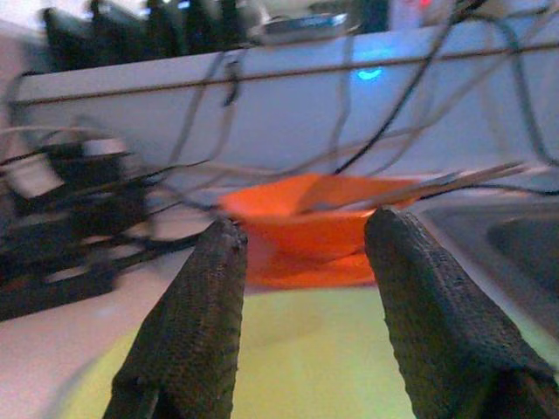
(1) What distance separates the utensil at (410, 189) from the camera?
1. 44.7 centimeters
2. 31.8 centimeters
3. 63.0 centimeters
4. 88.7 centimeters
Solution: 2. 31.8 centimeters
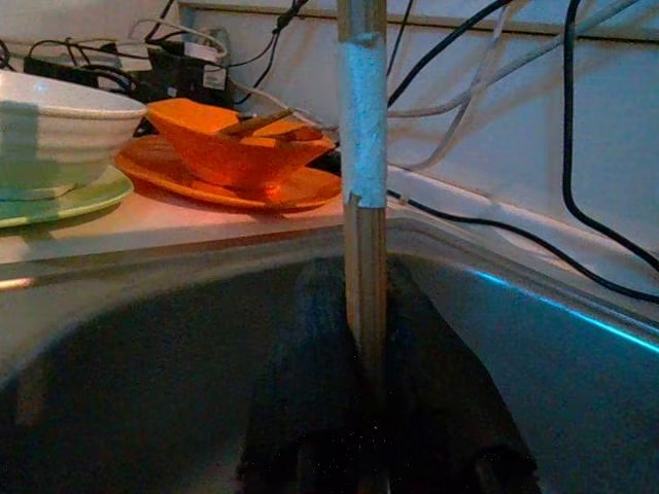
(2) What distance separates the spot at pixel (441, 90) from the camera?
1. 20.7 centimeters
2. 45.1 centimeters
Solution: 2. 45.1 centimeters
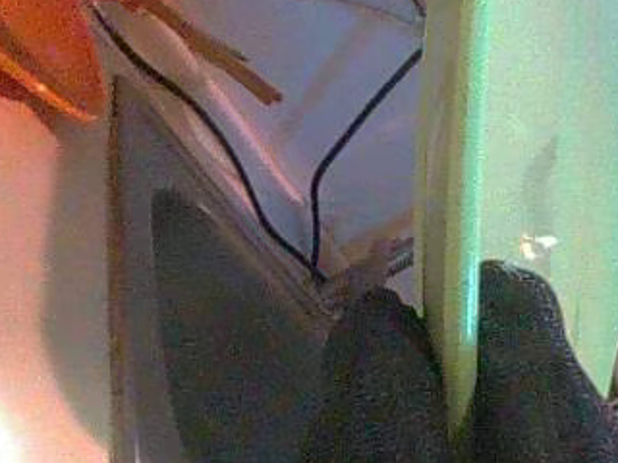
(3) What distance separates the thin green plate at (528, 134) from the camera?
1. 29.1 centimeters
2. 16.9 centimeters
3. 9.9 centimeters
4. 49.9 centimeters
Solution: 2. 16.9 centimeters
